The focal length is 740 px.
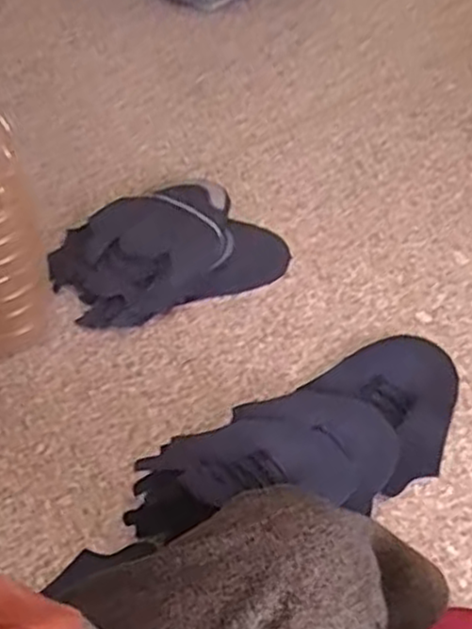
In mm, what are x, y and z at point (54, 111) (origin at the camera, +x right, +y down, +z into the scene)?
(-298, -323, 1252)

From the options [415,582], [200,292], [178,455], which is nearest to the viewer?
[415,582]

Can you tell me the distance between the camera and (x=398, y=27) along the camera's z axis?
141.9cm

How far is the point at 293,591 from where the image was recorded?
14.78 inches

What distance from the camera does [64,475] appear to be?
0.903 metres

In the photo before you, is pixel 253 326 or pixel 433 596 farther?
pixel 253 326

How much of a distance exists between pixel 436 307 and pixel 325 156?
1.053ft

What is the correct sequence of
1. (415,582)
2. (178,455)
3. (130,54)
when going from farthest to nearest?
(130,54), (178,455), (415,582)

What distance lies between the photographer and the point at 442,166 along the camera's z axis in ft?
3.992

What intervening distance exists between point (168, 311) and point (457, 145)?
0.557 metres

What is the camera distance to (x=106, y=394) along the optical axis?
0.972 metres

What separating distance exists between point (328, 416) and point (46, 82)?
780 millimetres

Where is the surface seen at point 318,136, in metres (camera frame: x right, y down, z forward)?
(0.132, -0.280, 1.250)

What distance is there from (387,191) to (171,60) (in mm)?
448

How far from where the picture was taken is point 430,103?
130.7cm

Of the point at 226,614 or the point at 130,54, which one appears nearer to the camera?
the point at 226,614

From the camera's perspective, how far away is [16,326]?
3.184 feet

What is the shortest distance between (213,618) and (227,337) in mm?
667

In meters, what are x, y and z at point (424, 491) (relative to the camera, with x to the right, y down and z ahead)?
(0.230, 0.219, 0.886)

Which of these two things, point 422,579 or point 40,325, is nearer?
point 422,579

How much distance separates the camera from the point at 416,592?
569 millimetres

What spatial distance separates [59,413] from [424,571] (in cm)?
54.7

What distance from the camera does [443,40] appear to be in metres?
1.401
